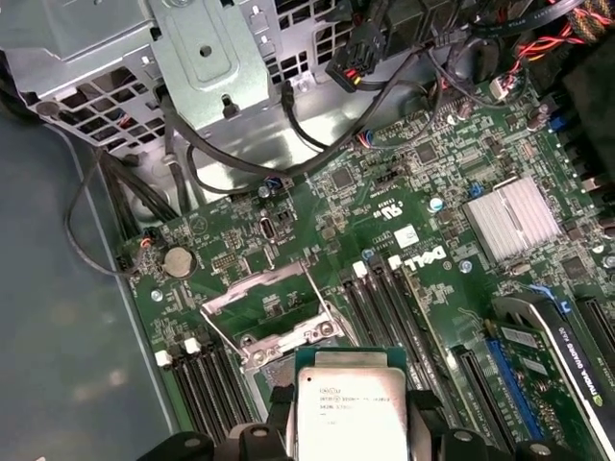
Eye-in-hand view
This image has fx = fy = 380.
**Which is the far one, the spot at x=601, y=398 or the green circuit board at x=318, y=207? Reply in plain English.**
The green circuit board at x=318, y=207 sits farther back.

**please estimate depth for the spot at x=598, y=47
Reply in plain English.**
It's roughly 8.2 inches from the lens.

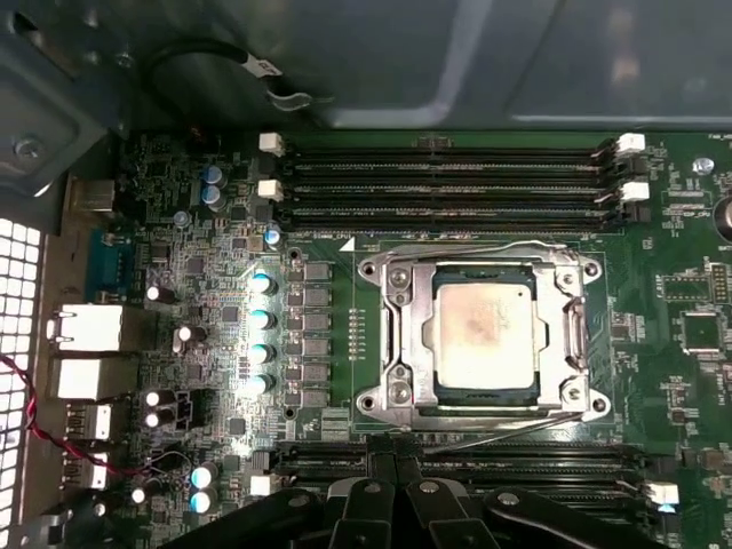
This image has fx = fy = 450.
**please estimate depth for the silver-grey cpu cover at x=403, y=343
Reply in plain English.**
It's roughly 7.2 inches from the lens.

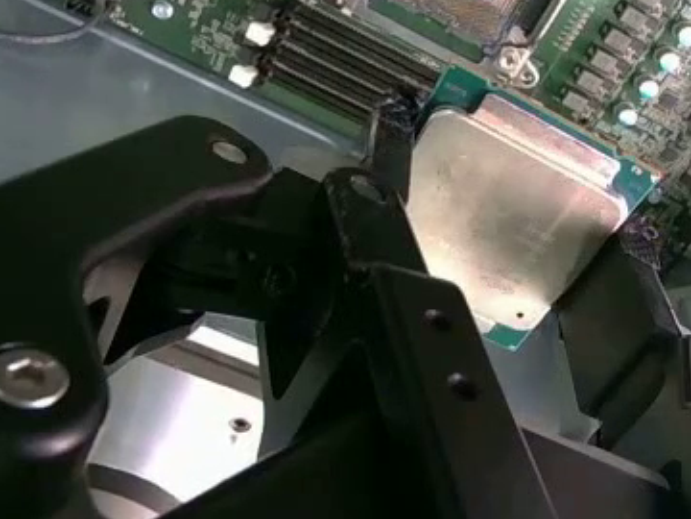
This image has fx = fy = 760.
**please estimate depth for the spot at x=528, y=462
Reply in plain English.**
It's roughly 2.9 inches from the lens.

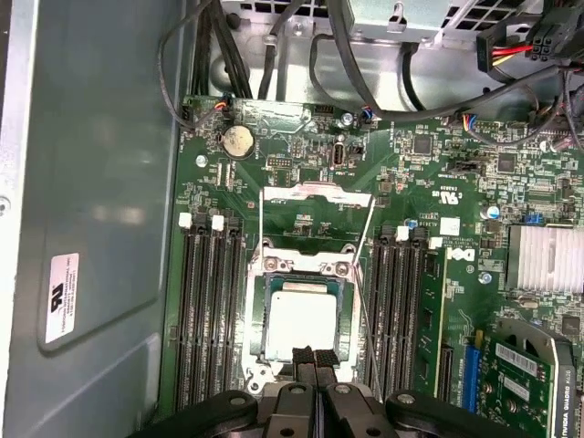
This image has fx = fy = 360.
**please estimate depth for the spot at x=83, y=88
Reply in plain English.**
It's roughly 5.2 inches from the lens.

